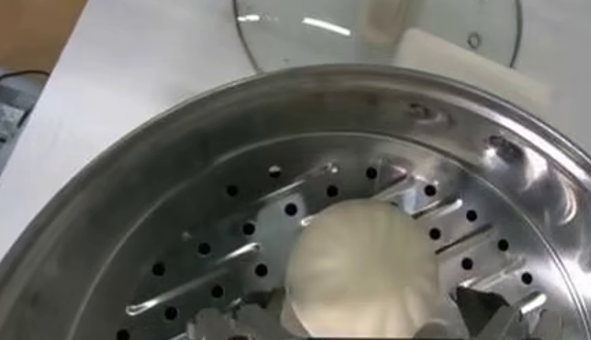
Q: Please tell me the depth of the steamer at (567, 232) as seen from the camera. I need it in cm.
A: 20.3
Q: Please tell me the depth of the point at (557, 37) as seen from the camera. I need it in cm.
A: 43.9
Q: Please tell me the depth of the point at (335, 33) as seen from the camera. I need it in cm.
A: 43.2
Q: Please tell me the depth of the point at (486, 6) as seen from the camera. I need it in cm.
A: 44.3
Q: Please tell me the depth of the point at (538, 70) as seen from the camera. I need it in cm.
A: 43.0
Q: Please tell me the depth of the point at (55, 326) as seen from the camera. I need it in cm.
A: 20.4
